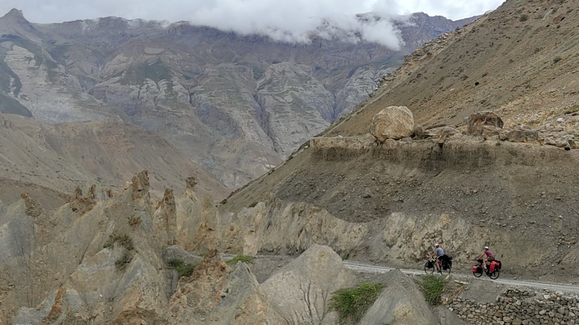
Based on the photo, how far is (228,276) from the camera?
1944cm

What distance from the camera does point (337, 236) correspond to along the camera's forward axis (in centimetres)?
3312

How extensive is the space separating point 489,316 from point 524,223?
6.47 metres

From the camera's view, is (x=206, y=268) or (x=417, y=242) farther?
(x=417, y=242)

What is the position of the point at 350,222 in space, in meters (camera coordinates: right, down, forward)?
(3.52, 3.48, 32.68)

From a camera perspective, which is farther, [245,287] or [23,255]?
[23,255]

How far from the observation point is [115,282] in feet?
71.0

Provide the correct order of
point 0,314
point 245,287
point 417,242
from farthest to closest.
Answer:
point 417,242
point 0,314
point 245,287

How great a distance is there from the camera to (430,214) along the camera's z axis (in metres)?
27.1

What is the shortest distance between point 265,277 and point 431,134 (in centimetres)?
1501

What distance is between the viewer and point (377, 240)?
29574mm

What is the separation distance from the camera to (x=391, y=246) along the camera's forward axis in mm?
28074

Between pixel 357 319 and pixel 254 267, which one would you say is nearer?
pixel 357 319

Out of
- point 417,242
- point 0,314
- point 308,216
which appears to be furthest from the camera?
point 308,216

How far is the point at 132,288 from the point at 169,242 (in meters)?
11.2

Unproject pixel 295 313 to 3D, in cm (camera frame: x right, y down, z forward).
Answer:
(22, 535, 2001)

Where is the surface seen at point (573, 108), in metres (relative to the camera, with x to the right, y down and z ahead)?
(15.78, -3.01, 31.51)

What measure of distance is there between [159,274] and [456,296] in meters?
11.5

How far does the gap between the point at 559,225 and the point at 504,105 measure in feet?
68.7

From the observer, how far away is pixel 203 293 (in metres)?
19.2

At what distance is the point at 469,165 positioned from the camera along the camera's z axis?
28152 millimetres

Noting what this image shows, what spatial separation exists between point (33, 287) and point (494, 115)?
2463cm

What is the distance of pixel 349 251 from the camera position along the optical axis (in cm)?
3098
